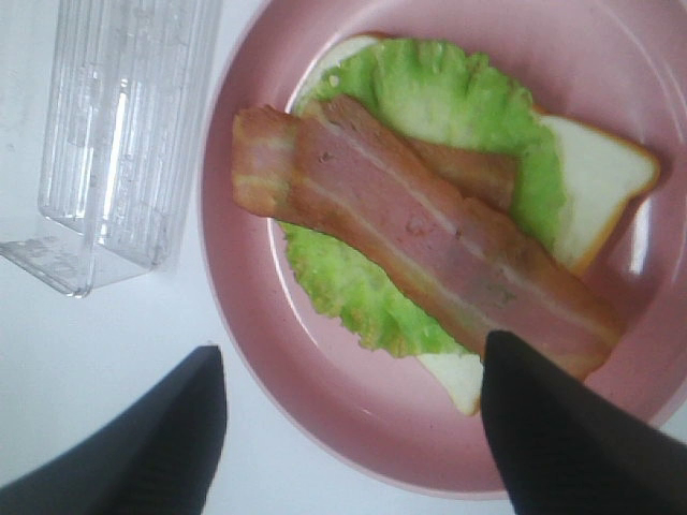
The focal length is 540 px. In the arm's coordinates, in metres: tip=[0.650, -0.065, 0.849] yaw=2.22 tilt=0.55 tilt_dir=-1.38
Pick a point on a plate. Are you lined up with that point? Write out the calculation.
Plate: pixel (599, 63)
Going straight down, the gripper lands at: (443, 302)
Error right in the picture ≈ 0.042 m
Error up in the picture ≈ 0.081 m
Picture right, in the arm's axes = (cos(yaw), sin(yaw)) = (cos(2.22), sin(2.22)) = (-0.605, 0.797)
Picture up, in the arm's axes = (-sin(yaw), cos(yaw)) = (-0.797, -0.605)
Move = error right · picture right + error up · picture up = 0.042 · (-0.605, 0.797) + 0.081 · (-0.797, -0.605) = (-0.090, -0.016) m
Goal = tip + move = (0.650, -0.065) + (-0.090, -0.016) = (0.560, -0.081) m
Length of the move = √((-0.090)² + (-0.016)²) = 0.091 m
Lined up (within 0.02 m)? 0.091 ≥ 0.02, so no
